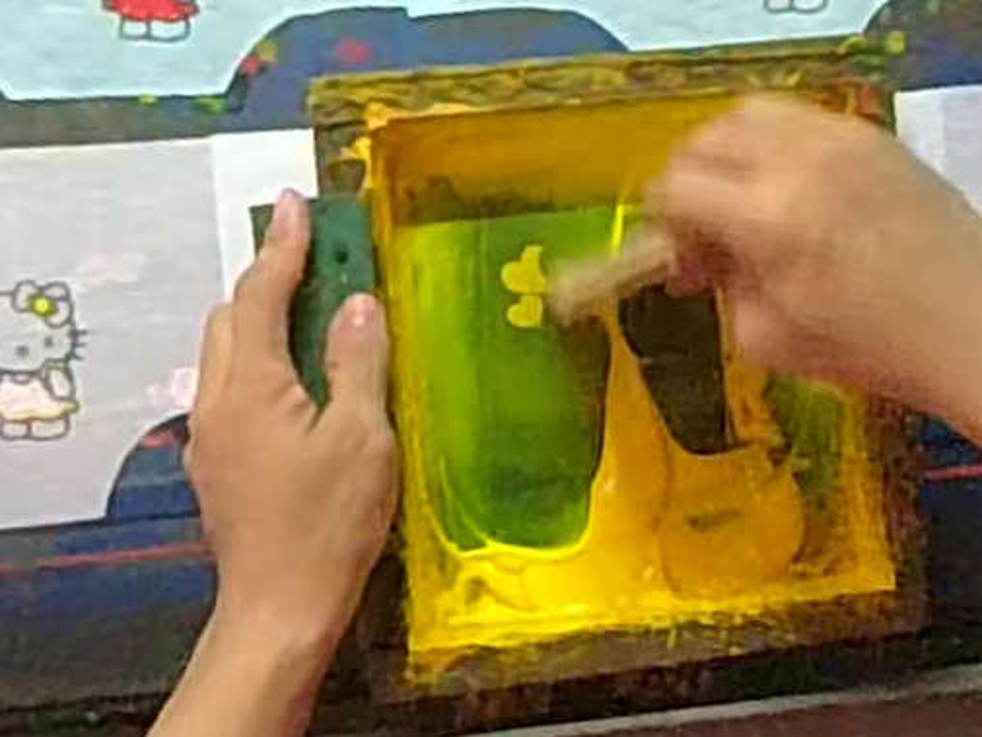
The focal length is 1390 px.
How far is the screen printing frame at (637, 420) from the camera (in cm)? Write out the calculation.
Opposite edges: (612, 56), (616, 675)
True span ≈ 25.5 cm
Span in pixels = √((616 − 612)² + (675 − 56)²) = 619 px
Depth = focal length × true span ÷ span in pixels = 1390 × 25.5 ÷ 619 = 57.3 cm
